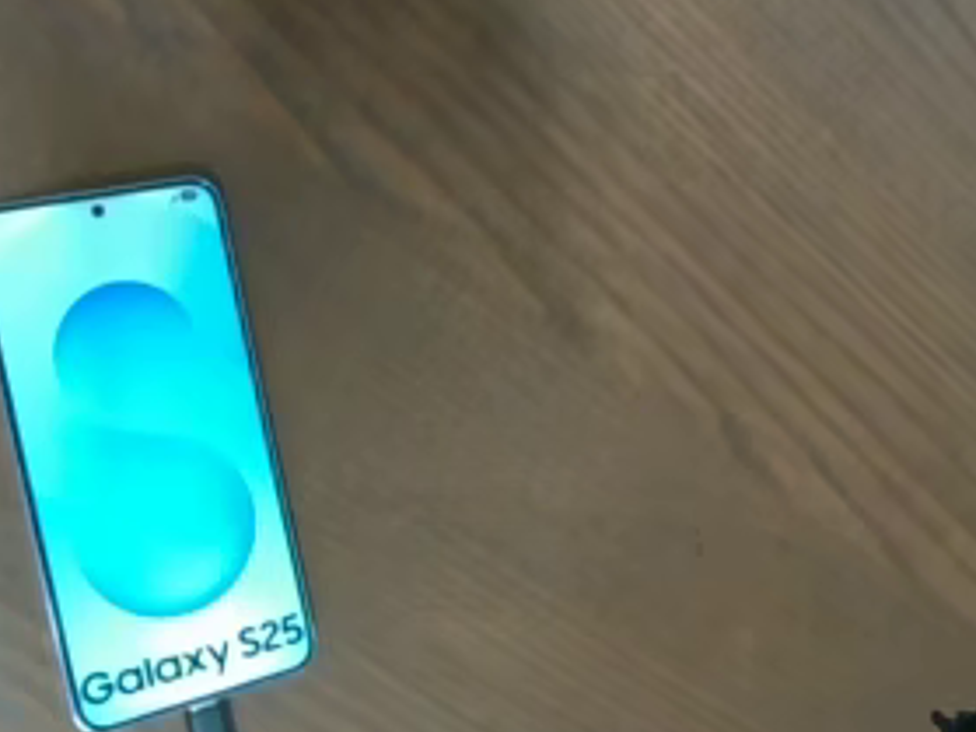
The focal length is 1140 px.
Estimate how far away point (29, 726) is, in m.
0.307
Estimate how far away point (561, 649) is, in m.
0.377
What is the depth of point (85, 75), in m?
0.321
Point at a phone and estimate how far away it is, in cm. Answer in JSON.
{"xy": [110, 271], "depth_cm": 31.2}
